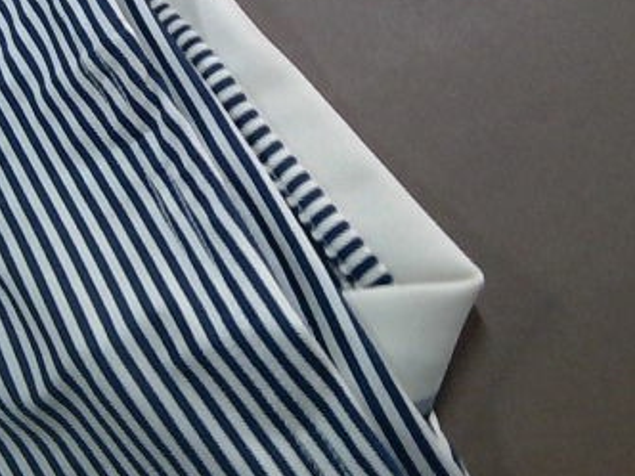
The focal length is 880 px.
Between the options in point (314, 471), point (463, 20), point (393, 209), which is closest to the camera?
point (314, 471)

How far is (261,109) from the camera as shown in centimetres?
27.4

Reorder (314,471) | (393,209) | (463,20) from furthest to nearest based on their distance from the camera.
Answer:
(463,20), (393,209), (314,471)

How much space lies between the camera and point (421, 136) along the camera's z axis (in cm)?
27.5

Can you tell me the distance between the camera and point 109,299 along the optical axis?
25.0cm

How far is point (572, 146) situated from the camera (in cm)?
26.9

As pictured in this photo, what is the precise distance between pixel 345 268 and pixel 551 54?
0.304 feet

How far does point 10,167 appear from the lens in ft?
0.90

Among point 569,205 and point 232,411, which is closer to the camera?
point 232,411

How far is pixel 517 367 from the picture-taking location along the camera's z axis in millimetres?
256

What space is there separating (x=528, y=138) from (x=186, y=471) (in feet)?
0.45

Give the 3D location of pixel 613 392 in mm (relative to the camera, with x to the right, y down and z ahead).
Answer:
(78, 41, 251)

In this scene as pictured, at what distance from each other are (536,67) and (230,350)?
12.7 cm

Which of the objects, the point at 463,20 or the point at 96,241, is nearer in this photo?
the point at 96,241

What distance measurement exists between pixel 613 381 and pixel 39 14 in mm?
209

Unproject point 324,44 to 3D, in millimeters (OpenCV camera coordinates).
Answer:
(2, -63, 287)

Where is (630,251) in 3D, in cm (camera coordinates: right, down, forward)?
(8.7, 0.3, 26.0)

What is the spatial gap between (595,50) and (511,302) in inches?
3.21

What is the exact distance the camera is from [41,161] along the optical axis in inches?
10.87

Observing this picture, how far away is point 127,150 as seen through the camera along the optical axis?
10.76 inches

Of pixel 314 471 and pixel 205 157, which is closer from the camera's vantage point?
pixel 314 471

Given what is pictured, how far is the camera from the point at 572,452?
9.80 inches

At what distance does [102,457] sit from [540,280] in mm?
134
